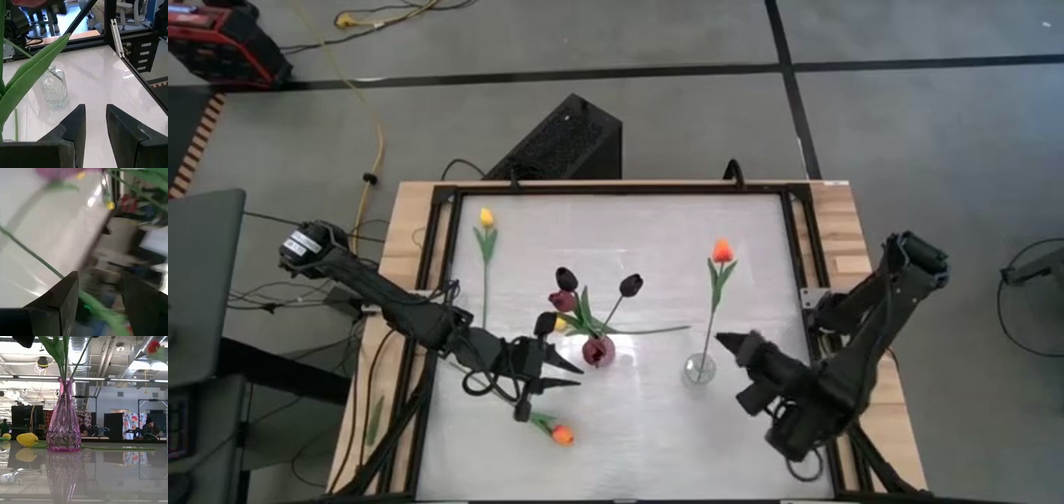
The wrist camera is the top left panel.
Query: Could you estimate how far point (14, 95) is from the camera? No need to be exact.
Result: 112 mm.
Query: So how far away from us is point (92, 75) in this picture? No need to be exact.
Result: 497 mm.
Query: hey which is further back, point (147, 129) or point (126, 79)
Result: Point (126, 79).
Query: Which one is more distant from the lens: point (131, 47) or point (91, 159)?
Result: Point (131, 47).
Query: How much distance separates the camera from point (112, 10)? No need to be exact.
Result: 567 mm.
